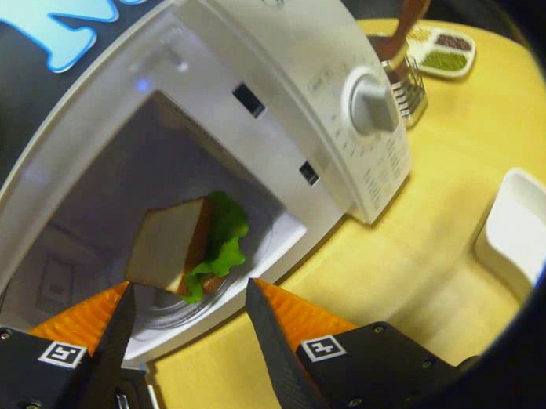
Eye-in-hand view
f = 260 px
Taking depth into account, point (363,34) and point (226,19) are 0.096 m apart.
The camera is separated from point (300,287) by 0.252 m.
Compared with point (242,139), point (176,316) is farther from the lens by 0.103 m.
In the depth comparison of point (363,34) and point (121,346), the closer one is point (121,346).
Point (226,19) appears at a camera distance of 0.075 m.
From the viewpoint of this photo, point (303,348) is 0.077 m away.
